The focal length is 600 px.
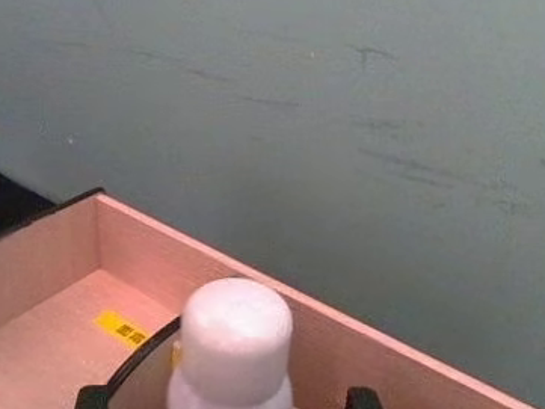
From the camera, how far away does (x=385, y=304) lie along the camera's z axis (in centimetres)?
41.4

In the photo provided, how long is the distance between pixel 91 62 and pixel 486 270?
338mm

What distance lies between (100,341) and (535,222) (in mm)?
243

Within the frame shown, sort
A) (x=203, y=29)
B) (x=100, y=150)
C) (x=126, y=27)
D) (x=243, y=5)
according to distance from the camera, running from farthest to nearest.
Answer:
(x=100, y=150) > (x=126, y=27) > (x=203, y=29) > (x=243, y=5)

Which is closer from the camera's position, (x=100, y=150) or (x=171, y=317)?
(x=171, y=317)

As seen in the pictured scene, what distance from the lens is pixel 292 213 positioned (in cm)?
42.7

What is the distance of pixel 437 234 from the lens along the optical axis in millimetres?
372

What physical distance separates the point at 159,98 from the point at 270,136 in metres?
0.103

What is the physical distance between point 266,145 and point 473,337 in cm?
18.2

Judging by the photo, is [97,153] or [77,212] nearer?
[77,212]

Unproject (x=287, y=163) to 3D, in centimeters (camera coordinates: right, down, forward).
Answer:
(1.0, -2.8, 41.2)

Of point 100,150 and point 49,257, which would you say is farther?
point 100,150

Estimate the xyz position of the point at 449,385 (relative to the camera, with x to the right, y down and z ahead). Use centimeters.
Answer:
(7.1, 7.4, 25.1)

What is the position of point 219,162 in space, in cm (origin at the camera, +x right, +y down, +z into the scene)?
(-4.0, -3.2, 44.6)

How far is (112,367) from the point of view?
11.78 inches

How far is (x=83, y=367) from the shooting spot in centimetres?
29.6

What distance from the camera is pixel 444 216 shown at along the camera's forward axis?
364 mm

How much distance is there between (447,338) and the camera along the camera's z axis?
15.62 inches

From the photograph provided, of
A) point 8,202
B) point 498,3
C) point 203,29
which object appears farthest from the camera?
point 8,202

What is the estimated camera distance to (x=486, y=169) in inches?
13.37

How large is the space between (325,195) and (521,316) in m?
0.137

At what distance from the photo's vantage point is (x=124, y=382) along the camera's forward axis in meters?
0.239

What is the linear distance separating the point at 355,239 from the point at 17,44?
14.06 inches
